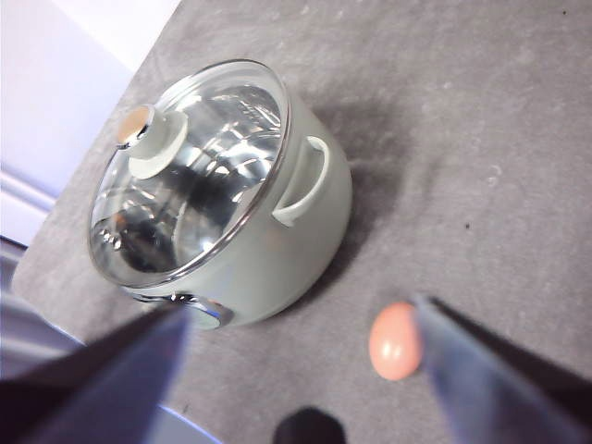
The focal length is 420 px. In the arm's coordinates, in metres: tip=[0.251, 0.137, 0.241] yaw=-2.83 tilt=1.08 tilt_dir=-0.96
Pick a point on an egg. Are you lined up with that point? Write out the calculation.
Egg: pixel (397, 339)
Spot straight below the gripper: (455, 425)
Offset right in the image ~ -0.024 m
Offset up in the image ~ 0.054 m
Image right, in the arm's axes = (cos(yaw), sin(yaw)) = (cos(-2.83), sin(-2.83)) = (-0.952, -0.307)
Image up, in the arm's axes = (-sin(yaw), cos(yaw)) = (0.307, -0.952)
Move = offset right * image right + offset up * image up = -0.024 * (-0.952, -0.307) + 0.054 * (0.307, -0.952) = (0.039, -0.044) m
Target = tip + move = (0.251, 0.137) + (0.039, -0.044) = (0.290, 0.093) m
Length of the move = sqrt(0.039**2 + (-0.044)**2) = 0.059 m
Lined up (within 0.02 m)? 0.059 >= 0.02, so no
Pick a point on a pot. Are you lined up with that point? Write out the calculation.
Pot: pixel (305, 222)
Spot straight below the gripper: (455, 425)
Offset right in the image ~ -0.072 m
Offset up in the image ~ 0.143 m
Image right, in the arm's axes = (cos(yaw), sin(yaw)) = (cos(-2.83), sin(-2.83)) = (-0.952, -0.307)
Image up, in the arm's axes = (-sin(yaw), cos(yaw)) = (0.307, -0.952)
Move = offset right * image right + offset up * image up = -0.072 * (-0.952, -0.307) + 0.143 * (0.307, -0.952) = (0.112, -0.114) m
Target = tip + move = (0.251, 0.137) + (0.112, -0.114) = (0.363, 0.023) m
Length of the move = sqrt(0.112**2 + (-0.114)**2) = 0.160 m
Lined up (within 0.02 m)? 0.160 >= 0.02, so no
